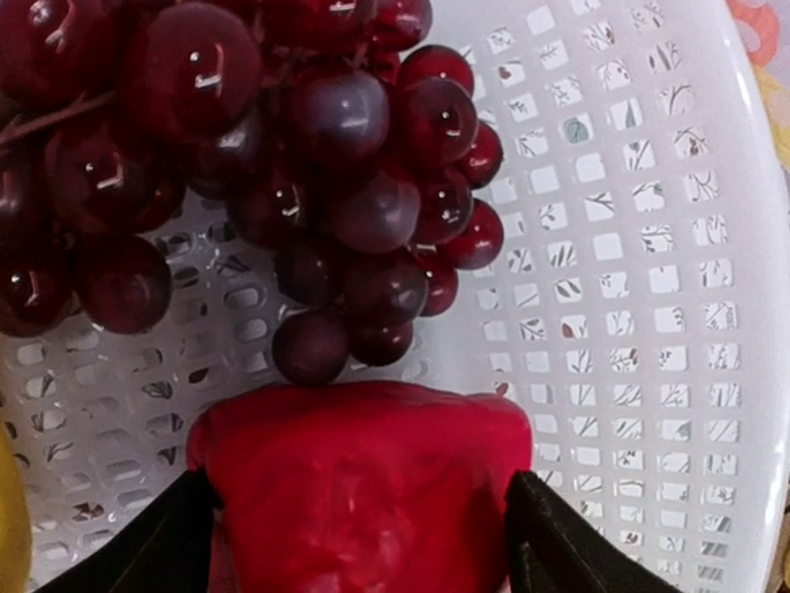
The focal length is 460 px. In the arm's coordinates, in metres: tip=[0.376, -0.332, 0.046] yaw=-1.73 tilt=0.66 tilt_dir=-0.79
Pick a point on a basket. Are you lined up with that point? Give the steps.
Basket: at (658, 214)
Spot straight below the gripper: (358, 496)
Gap right in the picture ≈ 0.065 m
Gap up in the picture ≈ 0.064 m
Picture right, in the arm's axes = (cos(yaw), sin(yaw)) = (cos(-1.73), sin(-1.73)) = (-0.159, -0.987)
Picture up, in the arm's axes = (-sin(yaw), cos(yaw)) = (0.987, -0.159)
Move = gap right × picture right + gap up × picture up = 0.065 × (-0.159, -0.987) + 0.064 × (0.987, -0.159) = (0.053, -0.074) m
Target = tip + move = (0.376, -0.332) + (0.053, -0.074) = (0.429, -0.406) m
Length of the move = √(0.053² + (-0.074)²) = 0.091 m
Lined up (within 0.02 m)? 0.091 ≥ 0.02, so no
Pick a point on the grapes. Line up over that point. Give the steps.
Grapes: at (200, 123)
Spot straight below the gripper: (358, 496)
Gap right in the picture ≈ -0.036 m
Gap up in the picture ≈ 0.069 m
Picture right, in the arm's axes = (cos(yaw), sin(yaw)) = (cos(-1.73), sin(-1.73)) = (-0.159, -0.987)
Picture up, in the arm's axes = (-sin(yaw), cos(yaw)) = (0.987, -0.159)
Move = gap right × picture right + gap up × picture up = -0.036 × (-0.159, -0.987) + 0.069 × (0.987, -0.159) = (0.074, 0.025) m
Target = tip + move = (0.376, -0.332) + (0.074, 0.025) = (0.450, -0.307) m
Length of the move = √(0.074² + 0.025²) = 0.078 m
Lined up before the move (within 0.02 m)? 0.078 ≥ 0.02, so no
